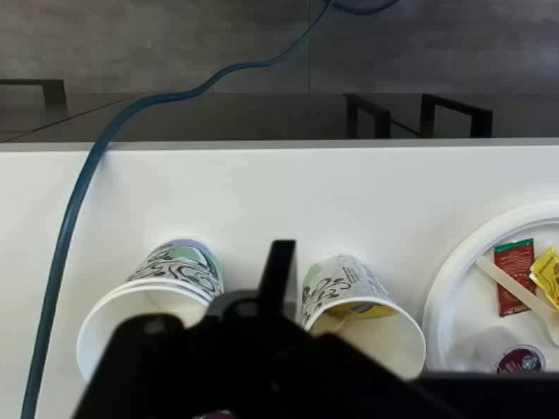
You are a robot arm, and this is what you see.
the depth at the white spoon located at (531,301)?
45.1 centimeters
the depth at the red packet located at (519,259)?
43.9 centimeters
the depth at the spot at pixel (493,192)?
42.6 centimeters
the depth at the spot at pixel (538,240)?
43.6 centimeters
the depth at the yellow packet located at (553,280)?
44.3 centimeters
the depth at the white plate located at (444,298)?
43.4 centimeters
